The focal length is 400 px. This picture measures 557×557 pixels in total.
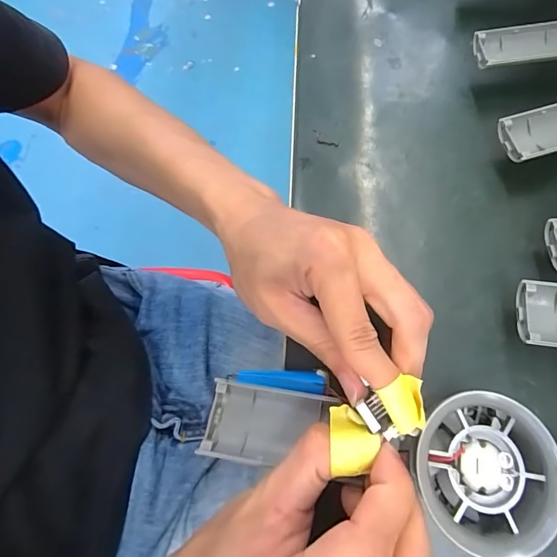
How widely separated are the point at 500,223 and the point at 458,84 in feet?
0.425

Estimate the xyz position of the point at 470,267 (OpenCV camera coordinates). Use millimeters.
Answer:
(127, -7, 244)

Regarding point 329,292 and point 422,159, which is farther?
point 422,159

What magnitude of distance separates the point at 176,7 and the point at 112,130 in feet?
4.303

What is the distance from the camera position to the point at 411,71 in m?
0.288

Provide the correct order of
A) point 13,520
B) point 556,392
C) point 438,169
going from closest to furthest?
point 556,392
point 438,169
point 13,520

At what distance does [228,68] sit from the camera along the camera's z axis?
1.198 metres

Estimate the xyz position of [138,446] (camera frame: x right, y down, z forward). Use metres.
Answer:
(-0.103, 0.126, 0.357)

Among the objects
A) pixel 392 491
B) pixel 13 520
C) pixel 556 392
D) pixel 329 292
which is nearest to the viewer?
pixel 392 491

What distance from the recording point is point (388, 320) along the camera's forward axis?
17.6 cm

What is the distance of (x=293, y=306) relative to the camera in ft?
0.655

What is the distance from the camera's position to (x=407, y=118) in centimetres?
27.7

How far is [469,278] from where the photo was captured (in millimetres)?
241

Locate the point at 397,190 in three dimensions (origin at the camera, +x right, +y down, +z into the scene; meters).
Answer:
(0.084, -0.062, 0.262)

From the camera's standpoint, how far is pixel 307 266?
0.597ft

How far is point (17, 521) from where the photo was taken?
0.327 metres

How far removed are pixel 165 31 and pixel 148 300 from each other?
1.245 m

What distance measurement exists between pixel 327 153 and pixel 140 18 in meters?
1.408

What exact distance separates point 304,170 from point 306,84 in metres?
0.081

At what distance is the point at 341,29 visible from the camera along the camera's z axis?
1.019ft

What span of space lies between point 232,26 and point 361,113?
48.53 inches

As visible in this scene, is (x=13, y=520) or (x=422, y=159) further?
(x=13, y=520)
